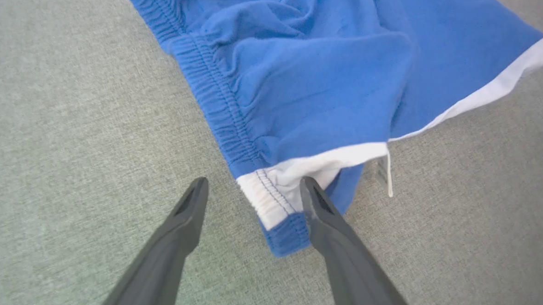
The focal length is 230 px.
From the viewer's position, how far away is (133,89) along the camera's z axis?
13.2 centimetres

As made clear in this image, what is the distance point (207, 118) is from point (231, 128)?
1.3cm

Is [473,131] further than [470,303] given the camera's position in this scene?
Yes

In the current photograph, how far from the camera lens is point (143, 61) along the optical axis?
140 millimetres

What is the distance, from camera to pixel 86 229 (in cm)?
10.4

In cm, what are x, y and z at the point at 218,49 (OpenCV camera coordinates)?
(-2.8, -5.5, 11.9)

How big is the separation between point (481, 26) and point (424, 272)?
0.603 ft

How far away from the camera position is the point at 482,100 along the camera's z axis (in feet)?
0.496

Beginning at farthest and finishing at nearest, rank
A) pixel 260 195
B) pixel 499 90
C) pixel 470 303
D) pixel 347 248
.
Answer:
pixel 499 90
pixel 470 303
pixel 260 195
pixel 347 248

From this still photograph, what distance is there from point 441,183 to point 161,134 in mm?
170

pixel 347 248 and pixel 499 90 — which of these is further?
pixel 499 90

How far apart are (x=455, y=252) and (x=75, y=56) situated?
26.3cm

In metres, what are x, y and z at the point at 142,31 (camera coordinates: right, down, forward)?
(-0.088, -0.082, 0.148)

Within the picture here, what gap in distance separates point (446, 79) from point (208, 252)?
183 millimetres

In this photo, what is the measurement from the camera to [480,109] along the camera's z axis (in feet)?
0.525

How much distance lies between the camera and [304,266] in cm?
11.7

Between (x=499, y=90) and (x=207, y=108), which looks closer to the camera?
(x=207, y=108)

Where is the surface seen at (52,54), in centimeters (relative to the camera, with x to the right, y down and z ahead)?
(-14.4, -6.5, 13.8)

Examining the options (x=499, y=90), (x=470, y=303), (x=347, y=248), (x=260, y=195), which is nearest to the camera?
(x=347, y=248)

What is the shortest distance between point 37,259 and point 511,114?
30.2 cm

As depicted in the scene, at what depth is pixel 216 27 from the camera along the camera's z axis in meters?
0.118

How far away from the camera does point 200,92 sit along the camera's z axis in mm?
114

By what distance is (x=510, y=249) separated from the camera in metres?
0.138
